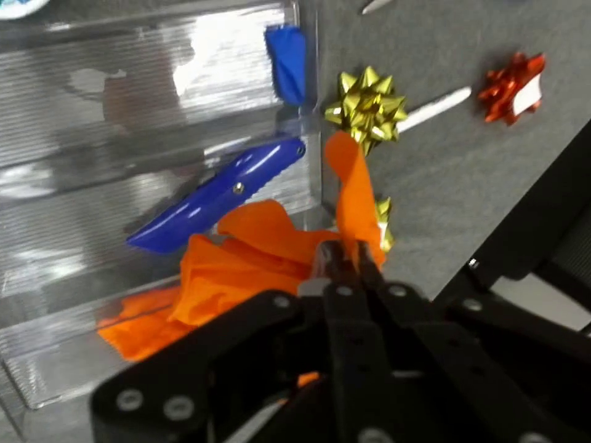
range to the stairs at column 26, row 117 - 27.8 centimeters
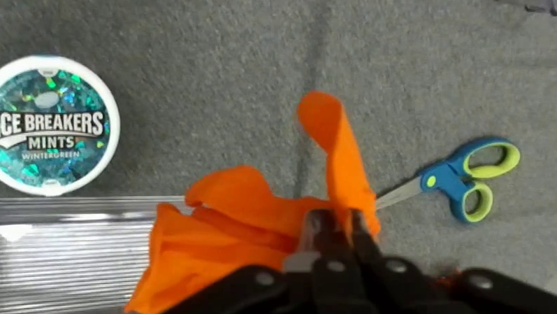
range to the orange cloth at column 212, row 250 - 17.0 centimeters
